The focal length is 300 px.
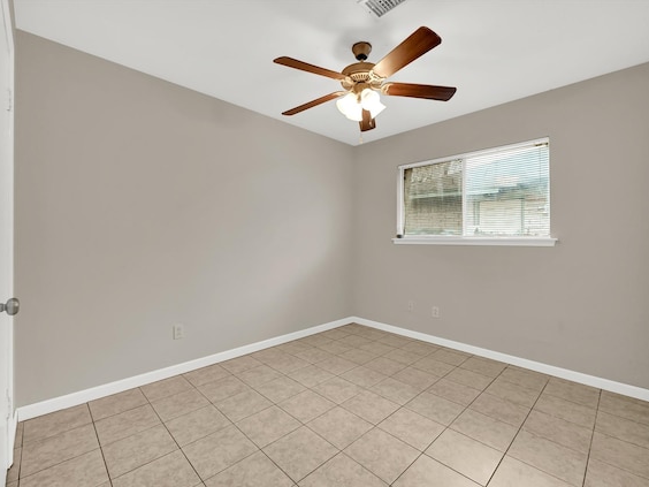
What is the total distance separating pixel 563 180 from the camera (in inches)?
106

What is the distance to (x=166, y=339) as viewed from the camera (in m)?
2.66

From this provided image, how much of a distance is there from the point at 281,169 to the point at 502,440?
3.12m

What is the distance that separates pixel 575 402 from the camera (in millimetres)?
2293

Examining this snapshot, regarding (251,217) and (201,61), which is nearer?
(201,61)

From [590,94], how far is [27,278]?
14.8 ft

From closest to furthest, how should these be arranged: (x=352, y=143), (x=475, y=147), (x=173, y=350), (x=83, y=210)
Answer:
(x=83, y=210), (x=173, y=350), (x=475, y=147), (x=352, y=143)

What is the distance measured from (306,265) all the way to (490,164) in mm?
2375

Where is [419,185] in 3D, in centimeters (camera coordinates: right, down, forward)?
(121, -73, 386)

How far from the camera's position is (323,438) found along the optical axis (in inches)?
74.1

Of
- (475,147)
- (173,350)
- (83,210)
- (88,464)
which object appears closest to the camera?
(88,464)

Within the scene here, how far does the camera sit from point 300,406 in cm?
224

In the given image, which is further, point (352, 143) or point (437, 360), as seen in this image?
point (352, 143)

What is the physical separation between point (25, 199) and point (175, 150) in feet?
3.56

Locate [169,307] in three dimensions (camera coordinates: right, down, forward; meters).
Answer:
(-1.36, 0.57, 2.68)

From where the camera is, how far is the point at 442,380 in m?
2.65

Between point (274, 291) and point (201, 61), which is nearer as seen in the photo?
point (201, 61)

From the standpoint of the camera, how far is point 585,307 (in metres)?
2.58

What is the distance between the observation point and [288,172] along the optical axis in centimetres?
364

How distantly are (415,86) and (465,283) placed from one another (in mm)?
2179

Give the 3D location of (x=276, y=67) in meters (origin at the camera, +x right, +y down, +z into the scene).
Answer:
(-0.38, -1.41, 2.43)

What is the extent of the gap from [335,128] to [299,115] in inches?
21.7

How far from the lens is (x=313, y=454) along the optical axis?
174cm
